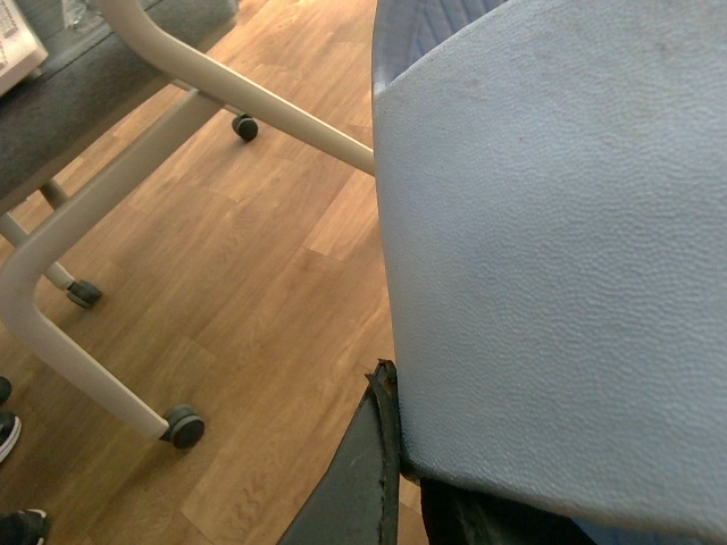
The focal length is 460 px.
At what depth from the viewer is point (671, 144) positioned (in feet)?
0.178

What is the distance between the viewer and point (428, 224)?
7.2 cm

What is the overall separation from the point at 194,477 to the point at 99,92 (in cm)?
53.7

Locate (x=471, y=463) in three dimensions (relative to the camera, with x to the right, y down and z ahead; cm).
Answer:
(1.6, 2.7, 6.6)

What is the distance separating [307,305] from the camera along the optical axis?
2.526 ft

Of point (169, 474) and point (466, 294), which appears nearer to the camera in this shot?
point (466, 294)

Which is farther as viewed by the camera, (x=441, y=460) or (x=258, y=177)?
(x=258, y=177)

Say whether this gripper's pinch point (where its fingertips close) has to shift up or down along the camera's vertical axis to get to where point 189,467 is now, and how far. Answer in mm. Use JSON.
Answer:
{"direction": "down", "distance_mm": 265}

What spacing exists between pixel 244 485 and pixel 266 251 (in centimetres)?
41.6

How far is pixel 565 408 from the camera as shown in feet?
0.189

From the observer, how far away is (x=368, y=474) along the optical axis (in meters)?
0.065

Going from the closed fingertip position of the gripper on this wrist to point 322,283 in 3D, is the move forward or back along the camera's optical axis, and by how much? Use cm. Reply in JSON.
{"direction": "forward", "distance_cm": 68.3}

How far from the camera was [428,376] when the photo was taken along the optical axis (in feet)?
0.242

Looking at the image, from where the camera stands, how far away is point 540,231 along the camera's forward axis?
6.0 centimetres

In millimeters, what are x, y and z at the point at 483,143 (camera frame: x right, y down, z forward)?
(17, -20, 66)

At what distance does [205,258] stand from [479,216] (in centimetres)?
91.9

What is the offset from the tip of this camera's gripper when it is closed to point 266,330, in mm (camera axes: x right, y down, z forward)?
(-173, 67, 669)

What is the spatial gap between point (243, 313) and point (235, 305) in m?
0.029

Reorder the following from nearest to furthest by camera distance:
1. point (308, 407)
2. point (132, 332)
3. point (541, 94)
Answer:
point (541, 94)
point (308, 407)
point (132, 332)

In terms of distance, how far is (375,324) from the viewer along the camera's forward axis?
2.315 feet

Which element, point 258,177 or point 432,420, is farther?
point 258,177

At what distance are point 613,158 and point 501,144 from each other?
0.015m

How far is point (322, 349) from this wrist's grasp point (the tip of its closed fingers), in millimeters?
624

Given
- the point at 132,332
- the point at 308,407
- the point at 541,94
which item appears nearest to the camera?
the point at 541,94

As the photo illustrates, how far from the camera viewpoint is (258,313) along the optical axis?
2.612 ft

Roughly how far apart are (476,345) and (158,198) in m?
1.163

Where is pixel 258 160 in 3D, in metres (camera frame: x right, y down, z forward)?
(-0.241, -0.272, 1.045)
